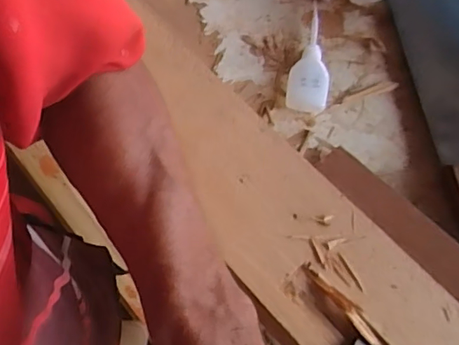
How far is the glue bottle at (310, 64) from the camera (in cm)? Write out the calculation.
Endpoints: (315, 2), (301, 114)
True span ~ 10.5 cm
Span in pixels = sqrt((315 - 301)**2 + (114 - 2)**2) = 113 px
Focal length ~ 500 px
Distance from the camera = focal length * true span / span in pixels = 500 * 10.5 / 113 = 46.5 cm
